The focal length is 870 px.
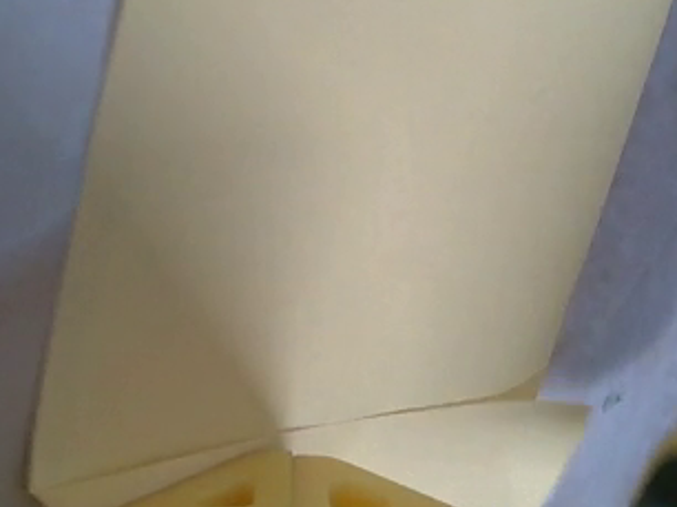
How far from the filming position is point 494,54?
4.24 inches

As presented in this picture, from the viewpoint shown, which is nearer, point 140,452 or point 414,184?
point 140,452

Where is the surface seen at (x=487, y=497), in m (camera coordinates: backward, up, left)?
(-0.155, -0.042, -0.025)

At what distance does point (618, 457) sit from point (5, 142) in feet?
0.642

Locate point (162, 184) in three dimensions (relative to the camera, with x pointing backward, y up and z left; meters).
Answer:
(-0.071, 0.006, 0.014)

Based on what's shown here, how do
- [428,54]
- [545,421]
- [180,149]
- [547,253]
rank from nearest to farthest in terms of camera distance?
1. [180,149]
2. [428,54]
3. [547,253]
4. [545,421]

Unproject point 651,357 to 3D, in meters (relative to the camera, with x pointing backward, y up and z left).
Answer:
(-0.217, -0.025, -0.075)

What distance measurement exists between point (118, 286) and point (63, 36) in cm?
2.1

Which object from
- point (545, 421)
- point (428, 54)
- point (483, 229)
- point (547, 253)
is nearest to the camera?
point (428, 54)

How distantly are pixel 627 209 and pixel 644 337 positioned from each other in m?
0.050

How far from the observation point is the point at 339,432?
0.350 ft

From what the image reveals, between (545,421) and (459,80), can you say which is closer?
(459,80)

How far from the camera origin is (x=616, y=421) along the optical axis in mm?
211

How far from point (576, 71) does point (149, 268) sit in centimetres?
8.1

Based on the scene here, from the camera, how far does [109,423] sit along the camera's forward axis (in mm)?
75

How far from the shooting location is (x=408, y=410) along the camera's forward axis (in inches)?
4.72

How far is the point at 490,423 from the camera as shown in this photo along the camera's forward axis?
0.147 m

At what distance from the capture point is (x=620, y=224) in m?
0.168

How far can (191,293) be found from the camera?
0.255ft

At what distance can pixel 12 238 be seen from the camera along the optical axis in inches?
2.43

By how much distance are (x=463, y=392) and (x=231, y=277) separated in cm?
6.2

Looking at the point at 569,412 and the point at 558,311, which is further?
the point at 569,412
